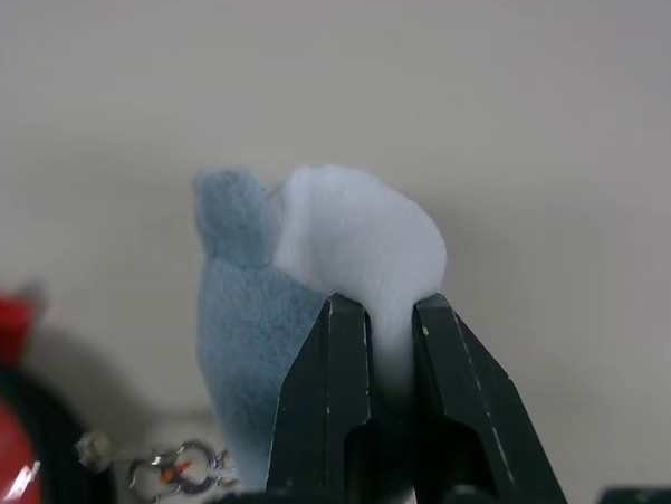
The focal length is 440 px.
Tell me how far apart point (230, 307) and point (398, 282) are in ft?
0.131

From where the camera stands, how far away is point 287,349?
9.4 centimetres

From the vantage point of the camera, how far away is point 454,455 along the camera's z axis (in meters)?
0.062

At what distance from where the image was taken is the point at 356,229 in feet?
0.288

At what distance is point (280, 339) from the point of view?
94 millimetres

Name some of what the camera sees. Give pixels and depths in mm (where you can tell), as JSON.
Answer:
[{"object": "grey-blue plush", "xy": [309, 276], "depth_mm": 92}, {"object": "chain links", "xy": [180, 472]}]

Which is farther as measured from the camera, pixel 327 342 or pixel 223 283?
pixel 223 283

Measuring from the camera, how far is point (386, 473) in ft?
0.241

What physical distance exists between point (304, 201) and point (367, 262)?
2.4 cm

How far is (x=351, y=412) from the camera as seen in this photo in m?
0.060

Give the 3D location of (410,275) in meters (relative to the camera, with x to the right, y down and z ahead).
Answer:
(0.014, 0.004, 0.081)

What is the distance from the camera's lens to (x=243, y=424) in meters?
0.097

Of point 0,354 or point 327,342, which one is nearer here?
point 327,342

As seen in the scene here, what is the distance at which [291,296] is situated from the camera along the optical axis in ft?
0.310

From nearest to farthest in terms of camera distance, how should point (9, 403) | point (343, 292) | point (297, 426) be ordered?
point (297, 426) → point (343, 292) → point (9, 403)

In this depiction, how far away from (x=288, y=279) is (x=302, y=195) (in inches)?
0.76

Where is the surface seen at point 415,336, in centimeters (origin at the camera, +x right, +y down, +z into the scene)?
(1.3, 1.4, 7.3)
